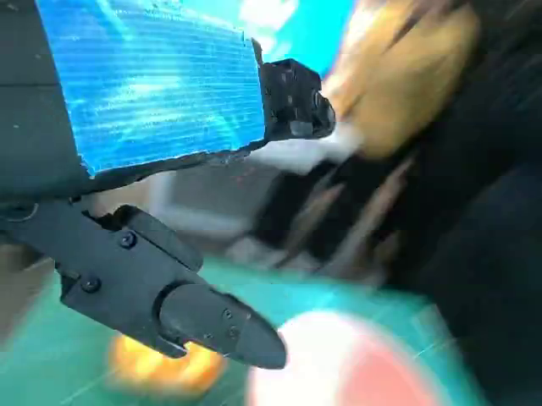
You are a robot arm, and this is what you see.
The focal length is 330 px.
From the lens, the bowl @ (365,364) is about 14.9 inches away.
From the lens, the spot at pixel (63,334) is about 14.0 inches away.
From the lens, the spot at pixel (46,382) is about 12.4 inches away.
